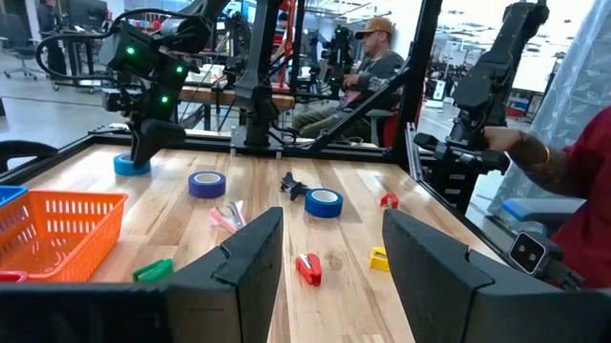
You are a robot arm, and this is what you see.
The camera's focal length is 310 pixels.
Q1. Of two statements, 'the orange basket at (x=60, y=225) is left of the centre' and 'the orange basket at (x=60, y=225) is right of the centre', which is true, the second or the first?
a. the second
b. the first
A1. b

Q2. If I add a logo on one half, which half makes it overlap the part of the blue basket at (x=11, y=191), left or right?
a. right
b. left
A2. b

